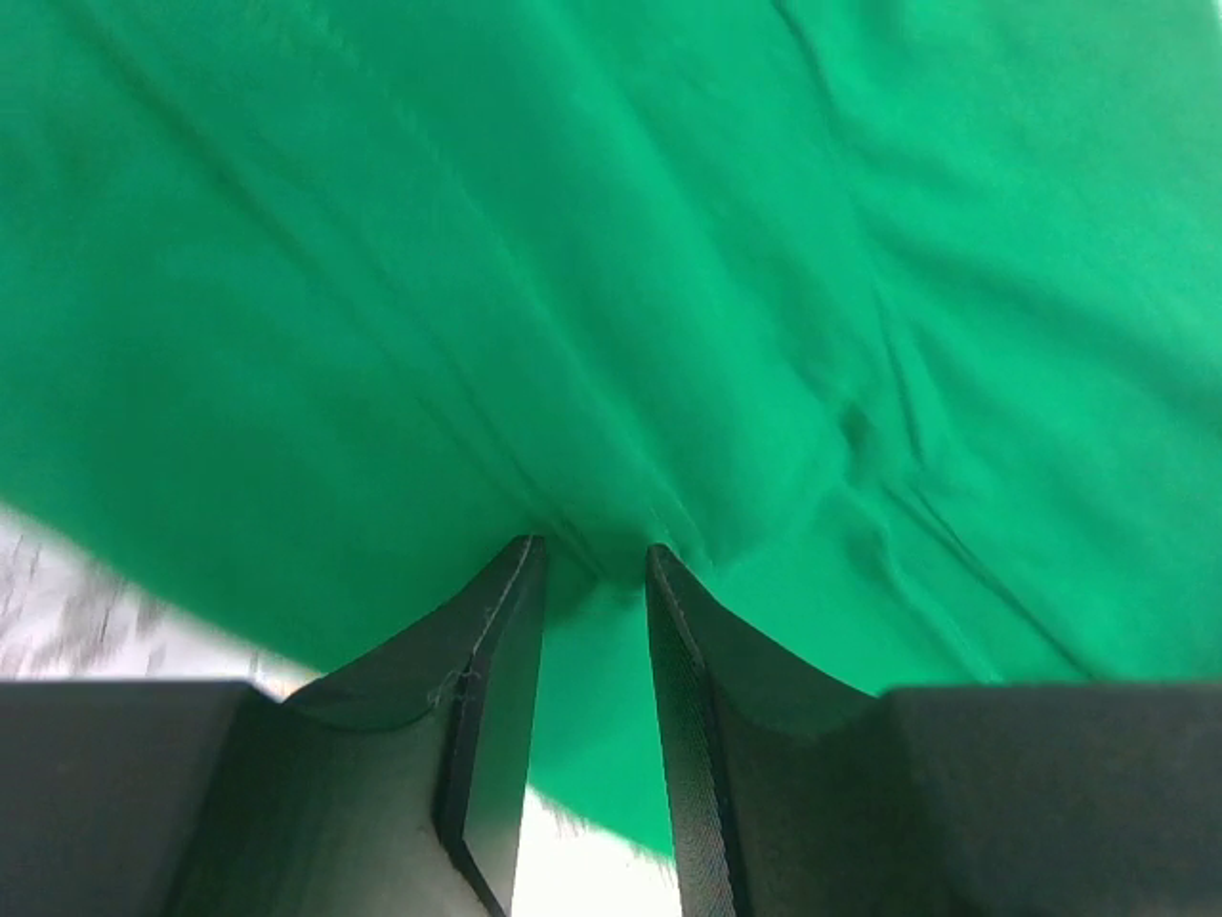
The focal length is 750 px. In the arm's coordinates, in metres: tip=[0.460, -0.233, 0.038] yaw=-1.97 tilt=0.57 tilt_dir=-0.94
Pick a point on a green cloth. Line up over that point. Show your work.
Green cloth: pixel (825, 297)
Going straight down, the gripper lands at: (556, 504)
Offset right in the image: about 0.070 m
Offset up in the image: about 0.042 m
Image right, in the arm's axes = (cos(yaw), sin(yaw)) = (cos(-1.97), sin(-1.97)) = (-0.389, -0.921)
Image up, in the arm's axes = (-sin(yaw), cos(yaw)) = (0.921, -0.389)
Move = offset right * image right + offset up * image up = 0.070 * (-0.389, -0.921) + 0.042 * (0.921, -0.389) = (0.011, -0.081) m
Target = tip + move = (0.460, -0.233) + (0.011, -0.081) = (0.471, -0.314) m
Length of the move = sqrt(0.011^2 + (-0.081)^2) = 0.082 m
Lined up before the move (within 0.02 m)? 0.082 >= 0.02, so no
